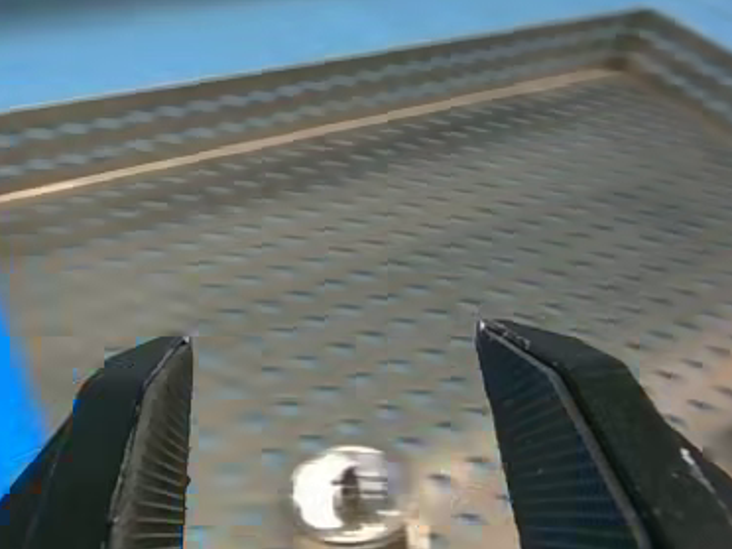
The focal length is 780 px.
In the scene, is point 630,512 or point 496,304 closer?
point 630,512

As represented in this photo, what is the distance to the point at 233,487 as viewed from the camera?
0.220m

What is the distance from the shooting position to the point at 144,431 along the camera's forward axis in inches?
3.00

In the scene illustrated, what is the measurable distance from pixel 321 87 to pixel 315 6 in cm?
12.5

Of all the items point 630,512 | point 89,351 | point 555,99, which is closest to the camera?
point 630,512

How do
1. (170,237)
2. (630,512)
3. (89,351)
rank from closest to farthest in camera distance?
(630,512) < (89,351) < (170,237)

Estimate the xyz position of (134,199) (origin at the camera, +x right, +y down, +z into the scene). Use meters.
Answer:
(-0.092, -0.030, 0.301)

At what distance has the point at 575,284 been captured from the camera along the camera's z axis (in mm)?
323

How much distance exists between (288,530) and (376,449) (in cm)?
4.0

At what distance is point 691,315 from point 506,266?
7.4 centimetres

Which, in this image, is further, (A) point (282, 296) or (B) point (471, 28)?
(B) point (471, 28)

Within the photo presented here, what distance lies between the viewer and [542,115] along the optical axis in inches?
16.36

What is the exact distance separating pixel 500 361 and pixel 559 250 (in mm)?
245

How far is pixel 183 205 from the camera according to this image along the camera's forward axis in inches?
12.05

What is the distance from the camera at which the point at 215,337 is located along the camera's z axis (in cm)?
26.2

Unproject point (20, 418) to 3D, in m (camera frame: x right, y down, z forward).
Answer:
(-0.075, 0.032, 0.162)

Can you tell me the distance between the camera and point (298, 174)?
1.104ft

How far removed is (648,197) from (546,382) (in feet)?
1.053

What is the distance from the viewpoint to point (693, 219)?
374 millimetres

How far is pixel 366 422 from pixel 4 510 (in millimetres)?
187

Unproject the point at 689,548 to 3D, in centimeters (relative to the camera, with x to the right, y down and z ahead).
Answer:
(2.5, 2.1, 6.5)

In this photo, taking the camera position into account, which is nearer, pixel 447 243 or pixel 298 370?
pixel 298 370

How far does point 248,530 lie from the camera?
212 mm
